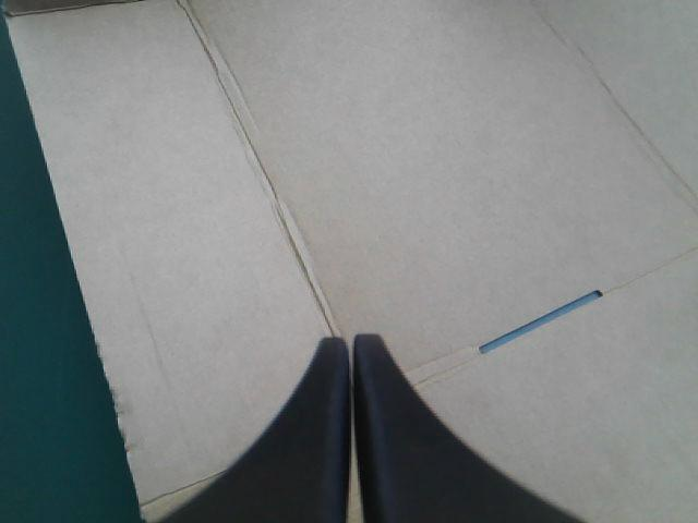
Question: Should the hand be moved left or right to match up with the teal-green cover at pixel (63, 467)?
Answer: left

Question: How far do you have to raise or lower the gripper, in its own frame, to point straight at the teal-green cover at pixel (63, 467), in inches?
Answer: 4.6 down

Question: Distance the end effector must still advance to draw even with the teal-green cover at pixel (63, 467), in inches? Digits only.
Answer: 3.8

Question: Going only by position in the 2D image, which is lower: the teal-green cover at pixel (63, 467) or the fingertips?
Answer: the teal-green cover at pixel (63, 467)

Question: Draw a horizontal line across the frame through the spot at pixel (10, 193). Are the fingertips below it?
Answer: yes

